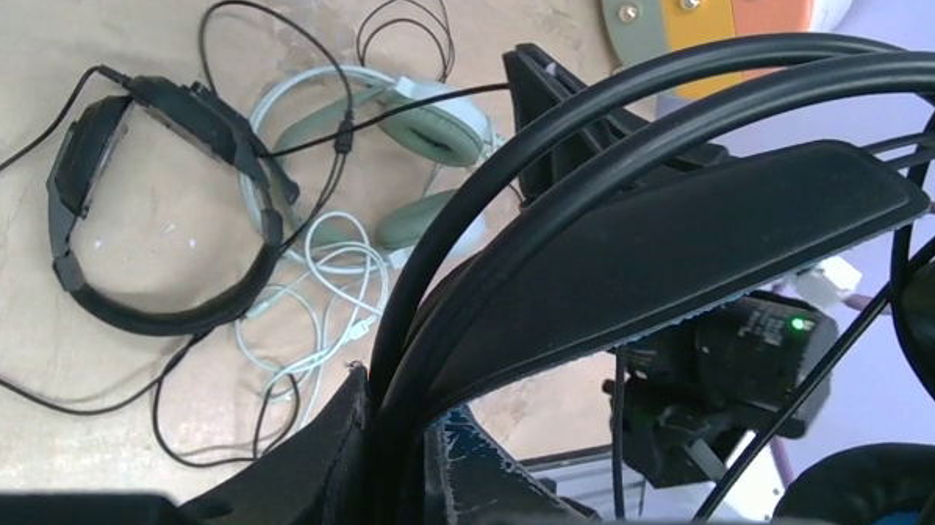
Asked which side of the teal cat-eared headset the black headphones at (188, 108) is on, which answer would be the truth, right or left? Left
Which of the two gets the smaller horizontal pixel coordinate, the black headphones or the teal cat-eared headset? The black headphones
